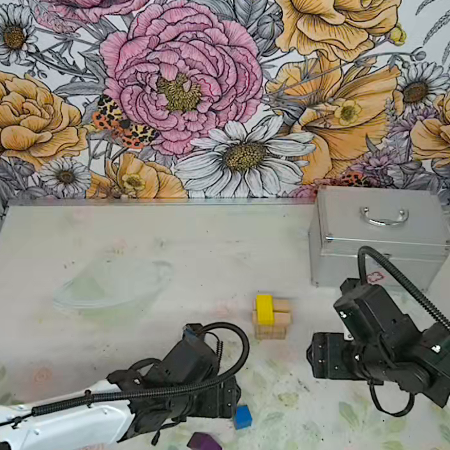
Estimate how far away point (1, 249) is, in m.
1.158
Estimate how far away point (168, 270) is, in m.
1.121
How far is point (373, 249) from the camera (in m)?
0.590
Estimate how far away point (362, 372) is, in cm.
65.1
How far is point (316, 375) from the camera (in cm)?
70.8
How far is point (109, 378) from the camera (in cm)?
62.1
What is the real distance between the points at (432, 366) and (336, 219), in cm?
50.1
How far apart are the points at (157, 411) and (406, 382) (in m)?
0.305
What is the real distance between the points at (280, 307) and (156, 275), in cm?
30.2
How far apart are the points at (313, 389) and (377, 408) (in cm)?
28.0
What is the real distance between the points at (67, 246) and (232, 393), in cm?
58.2
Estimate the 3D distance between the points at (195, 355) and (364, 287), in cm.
24.4
